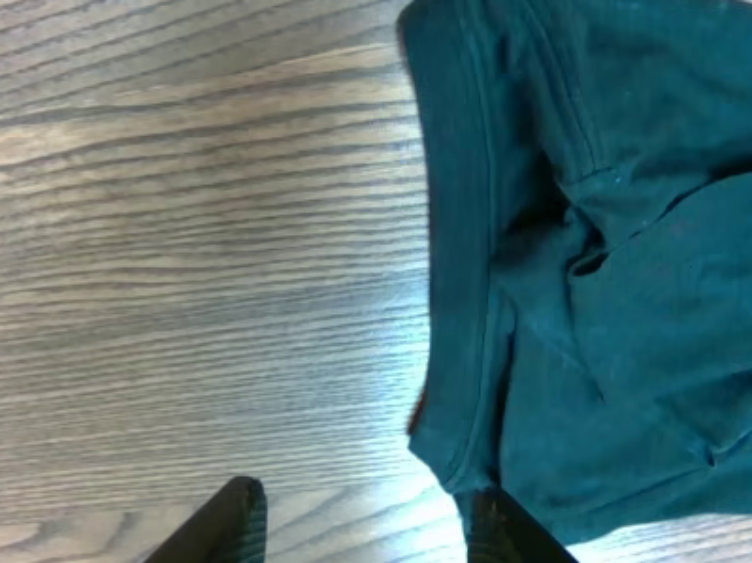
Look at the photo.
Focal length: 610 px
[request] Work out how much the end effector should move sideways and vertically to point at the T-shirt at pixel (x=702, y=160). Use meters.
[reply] right by 0.095, up by 0.030
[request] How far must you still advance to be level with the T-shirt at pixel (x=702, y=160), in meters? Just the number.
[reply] 0.103
